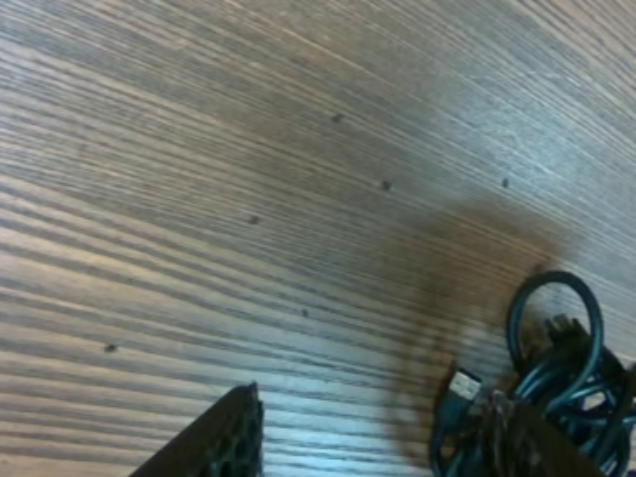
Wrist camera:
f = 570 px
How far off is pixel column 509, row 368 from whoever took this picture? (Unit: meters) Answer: 0.281
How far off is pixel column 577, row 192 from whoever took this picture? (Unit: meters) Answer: 0.249
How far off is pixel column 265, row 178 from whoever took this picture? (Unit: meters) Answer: 0.195
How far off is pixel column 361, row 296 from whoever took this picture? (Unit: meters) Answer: 0.229
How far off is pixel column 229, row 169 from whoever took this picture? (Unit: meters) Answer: 0.190
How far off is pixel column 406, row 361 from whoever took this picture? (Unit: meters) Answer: 0.253
